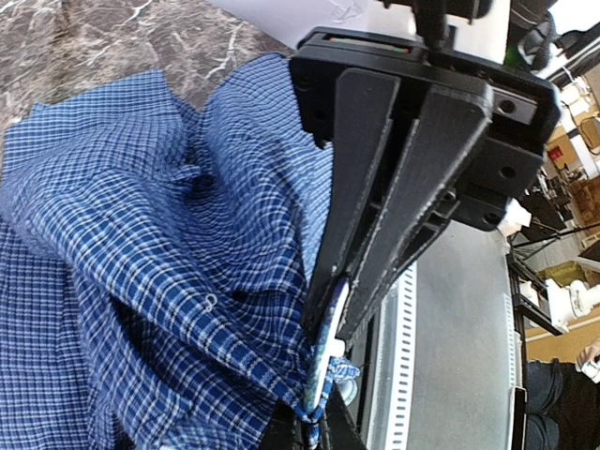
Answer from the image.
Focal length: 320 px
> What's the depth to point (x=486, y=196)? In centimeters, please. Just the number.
11.5
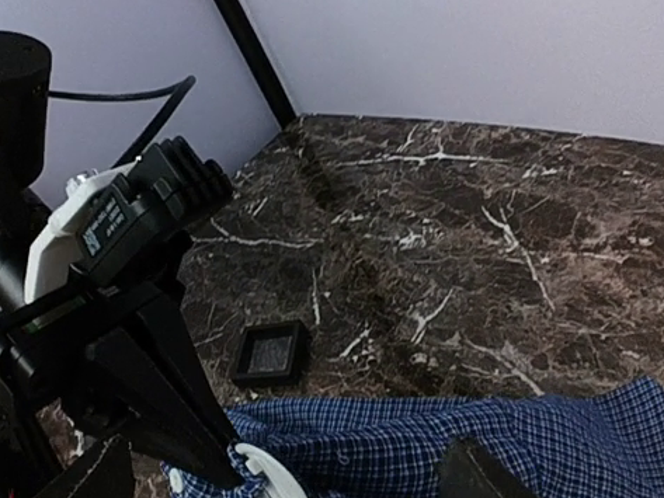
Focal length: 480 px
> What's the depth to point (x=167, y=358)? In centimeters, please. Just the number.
17.4
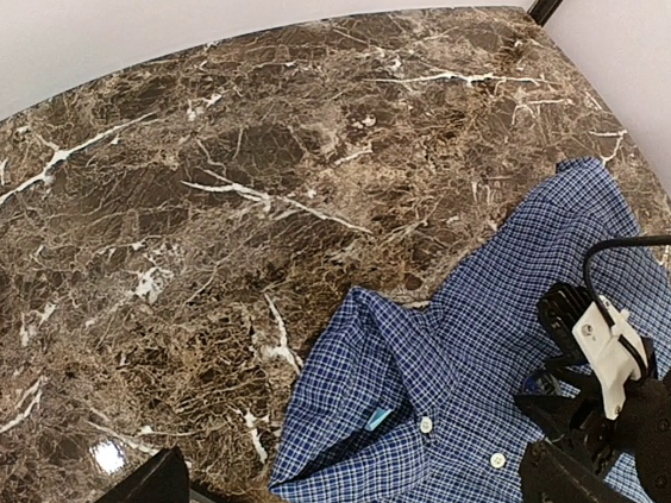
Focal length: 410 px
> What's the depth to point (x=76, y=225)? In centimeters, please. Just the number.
29.9
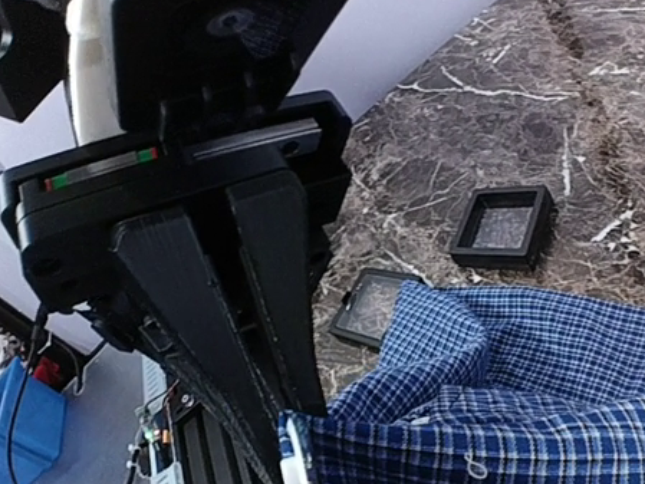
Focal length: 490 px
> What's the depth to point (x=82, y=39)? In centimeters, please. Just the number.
8.5
